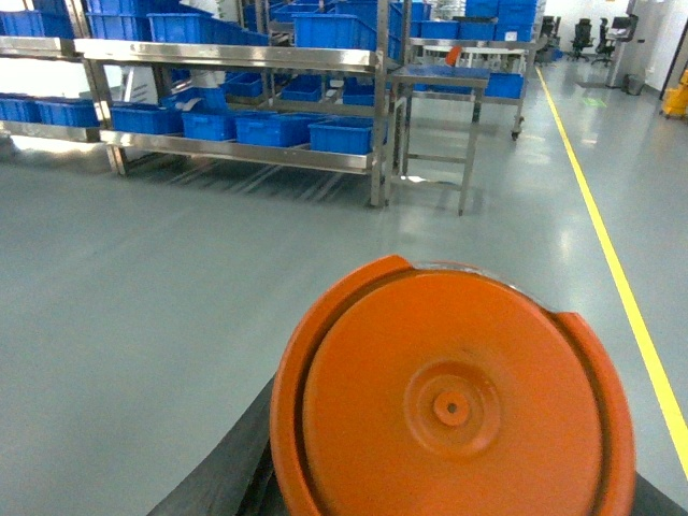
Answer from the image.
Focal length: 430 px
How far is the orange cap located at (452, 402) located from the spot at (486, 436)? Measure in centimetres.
0.7 cm
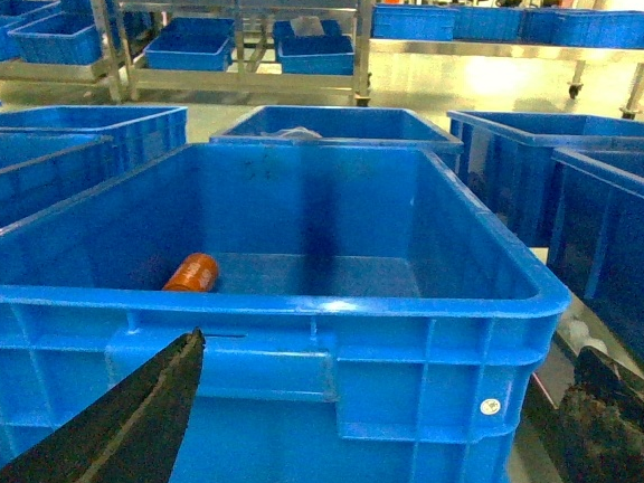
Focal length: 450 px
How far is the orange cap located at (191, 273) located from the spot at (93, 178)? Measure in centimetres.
21.4 cm
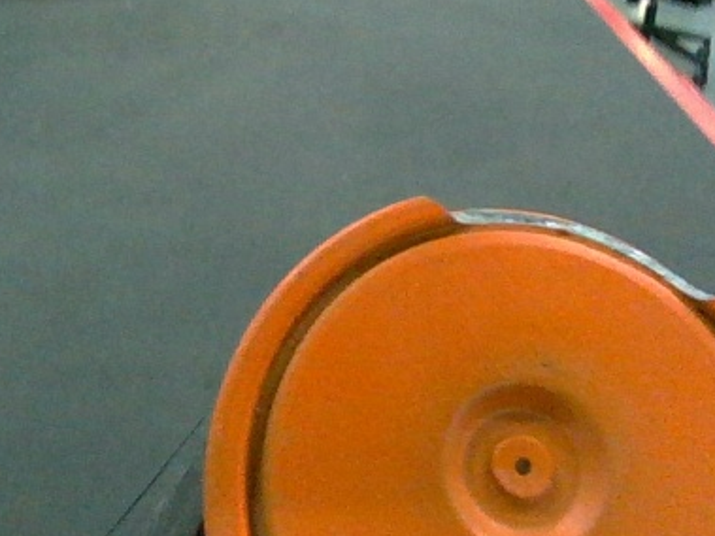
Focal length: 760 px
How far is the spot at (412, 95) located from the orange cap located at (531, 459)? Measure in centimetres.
73.7 cm
